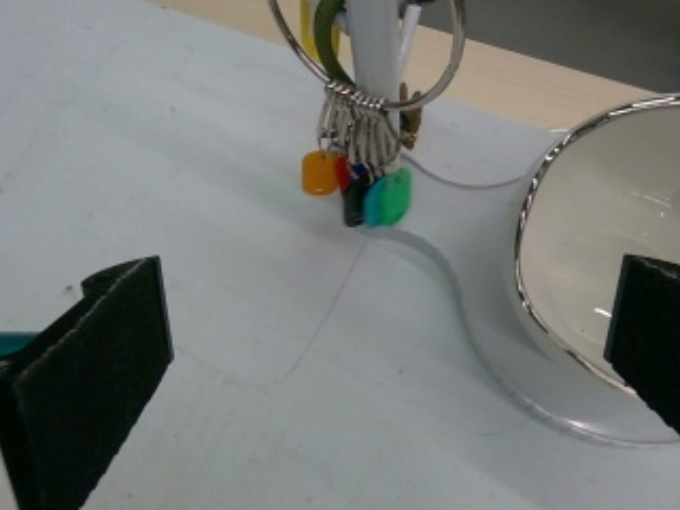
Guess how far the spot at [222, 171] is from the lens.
About 13.1 inches
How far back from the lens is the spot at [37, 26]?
About 16.7 inches
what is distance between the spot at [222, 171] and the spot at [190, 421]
About 6.7 inches
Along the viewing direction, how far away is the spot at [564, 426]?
About 9.1 inches
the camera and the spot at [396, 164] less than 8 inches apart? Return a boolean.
False
